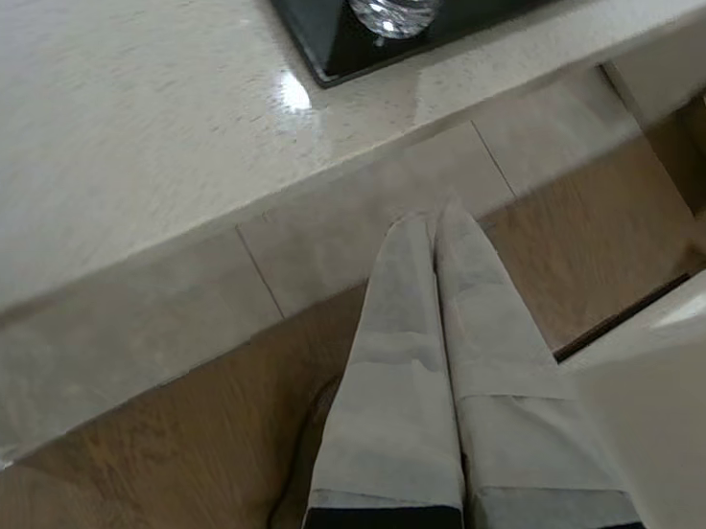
**Question:** Give an estimate of the distance between the spot at pixel (430, 119) and the spot at pixel (553, 173). Report lengths in inches.
**Answer:** It comes to 43.2 inches.

**Question:** Guess how far the spot at pixel (666, 121) is from the lens. Report lengths in inches.
**Answer:** Approximately 62.1 inches.

**Question:** How much distance separates the camera from the spot at pixel (242, 145)? Report lengths in inches.
**Answer:** Depth: 16.1 inches.

**Question:** Find which of the spot at pixel (94, 422) and the spot at pixel (430, 119) lies farther from the camera.
**Answer:** The spot at pixel (94, 422), it's more distant.

**Question:** If you stretched a string from the spot at pixel (94, 422) straight to the spot at pixel (242, 145), how long would it be? Report lengths in inches.
**Answer:** Roughly 34.3 inches.

